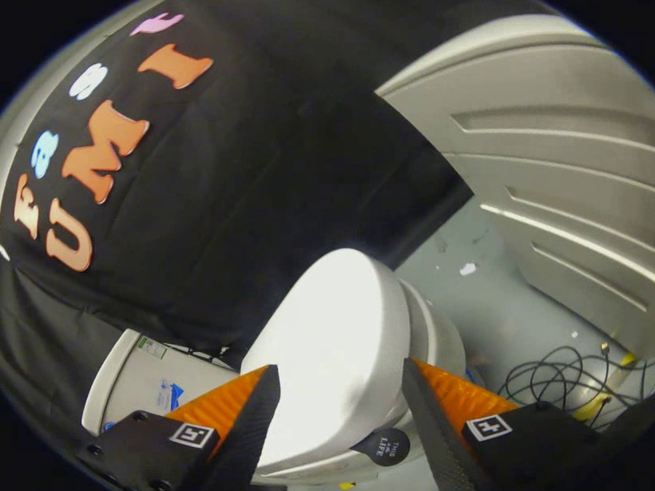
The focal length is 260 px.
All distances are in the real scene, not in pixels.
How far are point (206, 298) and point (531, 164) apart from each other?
1.190 meters

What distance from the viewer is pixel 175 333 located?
105.8cm

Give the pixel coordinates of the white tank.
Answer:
(140,378)

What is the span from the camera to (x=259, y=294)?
106.7cm

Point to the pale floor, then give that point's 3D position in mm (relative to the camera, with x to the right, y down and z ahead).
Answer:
(499,310), at (387, 160, 481)

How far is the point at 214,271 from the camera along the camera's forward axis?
3.240 ft

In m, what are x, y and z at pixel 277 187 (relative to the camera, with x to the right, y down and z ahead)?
(-0.173, -0.233, 0.877)

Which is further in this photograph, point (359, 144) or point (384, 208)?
point (384, 208)

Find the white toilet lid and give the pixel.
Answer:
(331, 350)

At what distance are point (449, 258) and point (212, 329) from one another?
110.7 cm

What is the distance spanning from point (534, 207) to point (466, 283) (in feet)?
1.405

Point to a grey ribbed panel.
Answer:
(579, 174)

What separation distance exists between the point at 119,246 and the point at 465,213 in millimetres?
1362

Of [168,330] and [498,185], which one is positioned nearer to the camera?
[498,185]

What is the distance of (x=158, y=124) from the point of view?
0.696 meters

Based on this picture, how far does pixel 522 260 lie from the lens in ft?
1.212

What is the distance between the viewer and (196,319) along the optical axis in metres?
1.099

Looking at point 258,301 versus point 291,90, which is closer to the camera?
point 291,90

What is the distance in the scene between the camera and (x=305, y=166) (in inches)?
33.85

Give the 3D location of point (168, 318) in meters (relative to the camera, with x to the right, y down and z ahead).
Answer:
(-0.787, 0.393, 1.064)

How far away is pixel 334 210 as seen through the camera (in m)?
0.943
